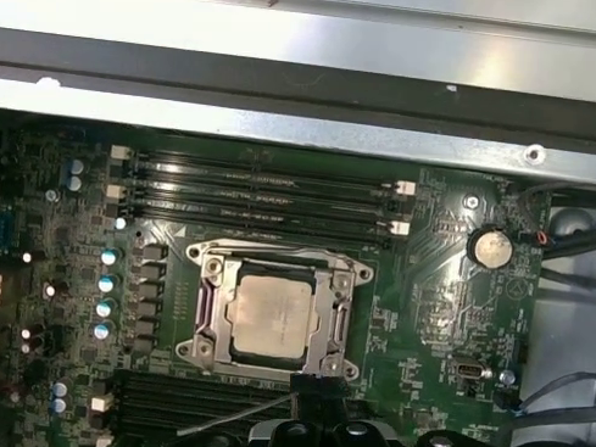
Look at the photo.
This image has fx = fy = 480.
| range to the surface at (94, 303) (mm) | 272 |
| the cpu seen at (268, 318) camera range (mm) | 264 |
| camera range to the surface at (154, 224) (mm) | 267 |
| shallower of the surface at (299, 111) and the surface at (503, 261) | surface at (299, 111) |
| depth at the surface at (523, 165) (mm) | 115 |
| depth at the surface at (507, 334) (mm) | 274 |
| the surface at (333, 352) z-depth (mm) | 268 |
